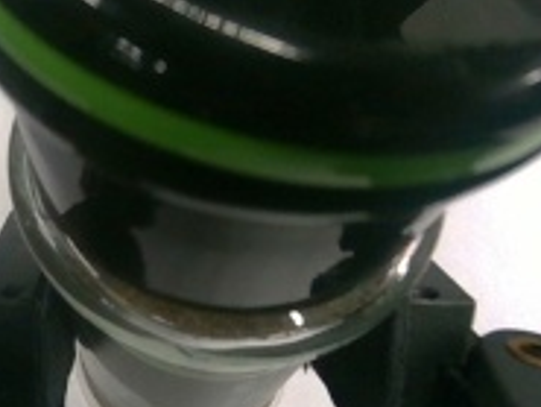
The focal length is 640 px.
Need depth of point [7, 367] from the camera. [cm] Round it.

Roughly 7 cm.

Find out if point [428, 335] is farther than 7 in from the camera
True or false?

False.

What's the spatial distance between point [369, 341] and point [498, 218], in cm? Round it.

Roughly 17 cm.

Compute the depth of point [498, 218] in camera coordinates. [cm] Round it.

Roughly 24 cm.

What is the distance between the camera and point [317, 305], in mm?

Roughly 70 mm.

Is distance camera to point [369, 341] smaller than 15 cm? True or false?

True.

